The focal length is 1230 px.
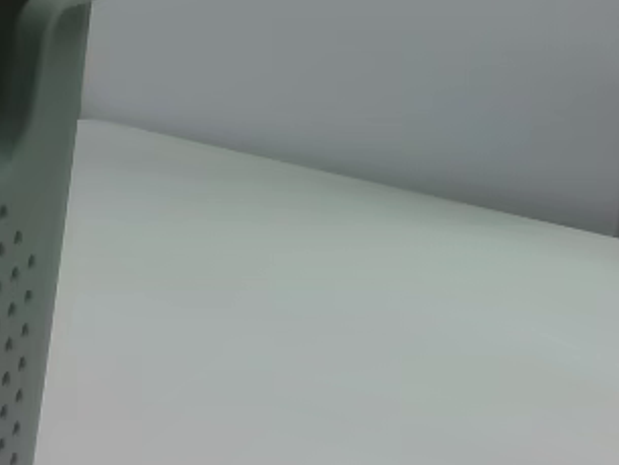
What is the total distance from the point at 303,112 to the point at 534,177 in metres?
0.17

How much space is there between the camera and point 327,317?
632 millimetres

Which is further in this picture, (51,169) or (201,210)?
(201,210)

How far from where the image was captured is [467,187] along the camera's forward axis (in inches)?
34.75

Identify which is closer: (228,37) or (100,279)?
(100,279)

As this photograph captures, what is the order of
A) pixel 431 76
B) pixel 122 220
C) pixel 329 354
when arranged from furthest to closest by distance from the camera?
1. pixel 431 76
2. pixel 122 220
3. pixel 329 354

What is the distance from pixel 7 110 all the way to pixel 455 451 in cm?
29.3

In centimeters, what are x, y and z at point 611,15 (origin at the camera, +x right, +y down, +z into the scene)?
(19.9, -14.4, 82.5)

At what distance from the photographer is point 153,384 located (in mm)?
534

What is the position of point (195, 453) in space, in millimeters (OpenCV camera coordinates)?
(-45, 87, 486)

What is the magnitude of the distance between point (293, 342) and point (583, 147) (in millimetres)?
345

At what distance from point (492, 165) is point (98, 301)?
0.36 m

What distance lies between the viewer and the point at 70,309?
1.945ft

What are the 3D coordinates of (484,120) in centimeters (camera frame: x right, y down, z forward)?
(12.1, -7.8, 86.4)

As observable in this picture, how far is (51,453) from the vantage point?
0.47 m

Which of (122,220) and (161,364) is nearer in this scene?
(161,364)

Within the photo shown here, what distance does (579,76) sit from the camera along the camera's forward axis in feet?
2.76

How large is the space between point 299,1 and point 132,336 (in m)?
0.36

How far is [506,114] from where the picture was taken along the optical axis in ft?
2.82

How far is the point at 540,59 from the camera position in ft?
2.77

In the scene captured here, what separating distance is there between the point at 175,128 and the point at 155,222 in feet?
0.63

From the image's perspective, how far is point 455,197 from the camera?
887mm

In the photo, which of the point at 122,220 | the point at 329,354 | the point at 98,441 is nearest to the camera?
the point at 98,441
